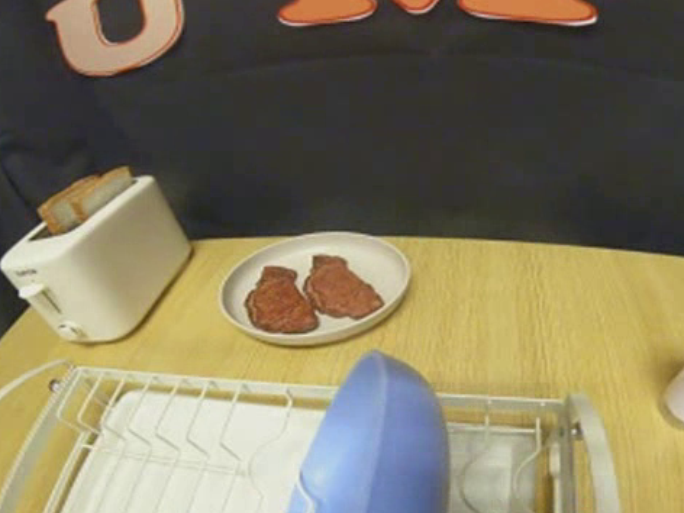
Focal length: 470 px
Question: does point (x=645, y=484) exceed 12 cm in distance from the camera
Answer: yes

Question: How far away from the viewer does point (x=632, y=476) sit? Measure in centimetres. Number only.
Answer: 26.3

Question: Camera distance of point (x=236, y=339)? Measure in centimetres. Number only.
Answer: 43.8

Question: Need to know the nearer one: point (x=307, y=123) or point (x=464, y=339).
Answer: point (x=464, y=339)

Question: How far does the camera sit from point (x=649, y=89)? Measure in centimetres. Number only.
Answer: 39.0

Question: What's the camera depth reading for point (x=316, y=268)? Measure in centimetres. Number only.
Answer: 48.1

